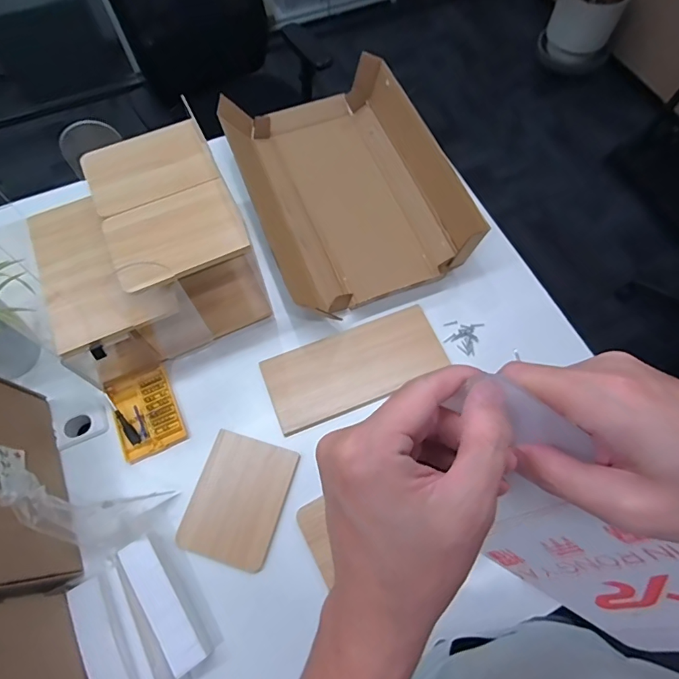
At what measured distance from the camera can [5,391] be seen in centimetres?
71.9

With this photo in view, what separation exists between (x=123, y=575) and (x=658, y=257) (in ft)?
6.31

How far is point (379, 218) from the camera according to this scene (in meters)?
1.02

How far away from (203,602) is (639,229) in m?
1.87

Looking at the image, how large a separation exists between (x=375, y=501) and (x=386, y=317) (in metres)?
0.70

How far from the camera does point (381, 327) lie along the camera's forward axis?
0.87 m

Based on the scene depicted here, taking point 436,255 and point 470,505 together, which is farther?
point 436,255

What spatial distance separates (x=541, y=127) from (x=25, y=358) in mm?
1983

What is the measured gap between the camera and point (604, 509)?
201 mm

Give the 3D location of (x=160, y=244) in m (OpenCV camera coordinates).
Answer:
(-0.286, -0.151, 0.716)

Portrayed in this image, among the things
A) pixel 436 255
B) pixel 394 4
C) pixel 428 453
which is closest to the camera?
pixel 428 453

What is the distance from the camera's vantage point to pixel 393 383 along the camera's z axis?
0.80 metres

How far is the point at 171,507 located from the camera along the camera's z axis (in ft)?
2.48

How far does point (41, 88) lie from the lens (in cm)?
218.4

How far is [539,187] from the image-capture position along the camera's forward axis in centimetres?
183.5

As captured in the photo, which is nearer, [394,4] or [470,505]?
[470,505]

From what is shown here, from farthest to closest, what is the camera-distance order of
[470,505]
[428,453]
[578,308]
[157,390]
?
[578,308]
[157,390]
[428,453]
[470,505]

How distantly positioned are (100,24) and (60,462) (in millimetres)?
2228

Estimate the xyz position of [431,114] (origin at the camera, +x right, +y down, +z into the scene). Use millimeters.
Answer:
(436, -1069, 2136)

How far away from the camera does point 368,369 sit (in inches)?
32.89

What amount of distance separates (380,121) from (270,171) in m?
0.29

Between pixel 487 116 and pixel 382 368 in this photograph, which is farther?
pixel 487 116

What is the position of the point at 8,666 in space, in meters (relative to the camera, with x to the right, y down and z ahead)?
(-0.393, 0.389, 0.527)
